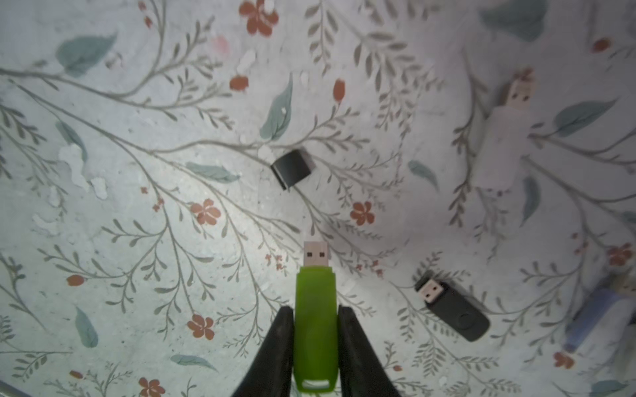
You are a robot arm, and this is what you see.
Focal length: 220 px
> Would moving the gripper leftward in the image take it from the black swivel drive at x=452, y=309 toward the small black cap at x=292, y=168?
(A) yes
(B) no
A
> If a visual-servo error is the small black cap at x=292, y=168's pixel position minus the black swivel drive at x=452, y=309's, does the x part of that error point left or right?
(A) right
(B) left
B
> If someone viewed this photo upside down, would the white drive at x=502, y=144 look higher than the green usb drive at x=315, y=327 to them?
(A) no
(B) yes
A
> If the gripper always grabs whichever remaining object is closest to the camera, would it grab the green usb drive at x=315, y=327 earlier than the black swivel drive at x=452, y=309?
(A) no
(B) yes
B
> Which of the image's two halves, left or right, should you print if you want the white drive at x=502, y=144 out of the print?
(A) left
(B) right
A
